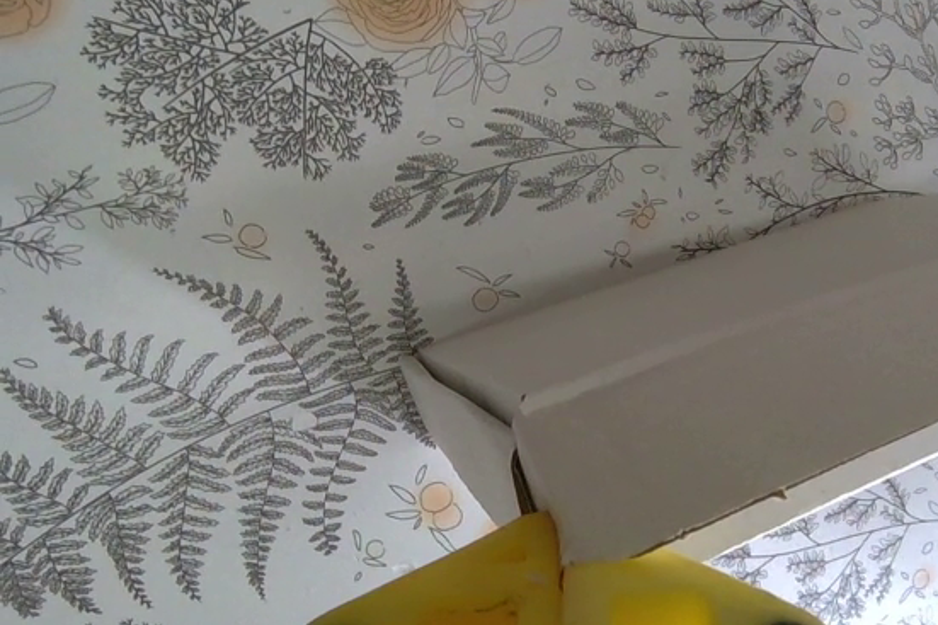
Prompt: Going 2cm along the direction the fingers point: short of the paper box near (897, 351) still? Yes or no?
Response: Yes.

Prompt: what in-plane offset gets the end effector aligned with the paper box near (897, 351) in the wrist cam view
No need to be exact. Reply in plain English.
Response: Shift it 6cm to the right and 1cm up.

